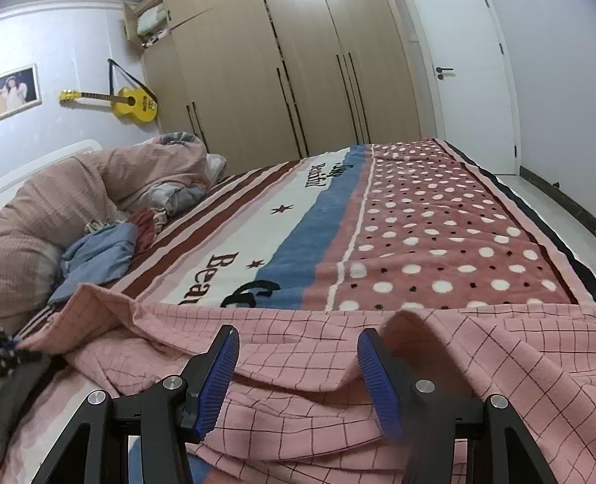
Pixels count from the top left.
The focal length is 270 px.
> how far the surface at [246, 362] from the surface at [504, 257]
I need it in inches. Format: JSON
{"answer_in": 10.9}
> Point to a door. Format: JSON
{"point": [462, 68]}
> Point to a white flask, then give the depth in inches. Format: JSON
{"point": null, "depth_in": null}
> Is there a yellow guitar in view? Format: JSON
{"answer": true}
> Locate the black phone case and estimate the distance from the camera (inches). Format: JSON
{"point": null, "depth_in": null}
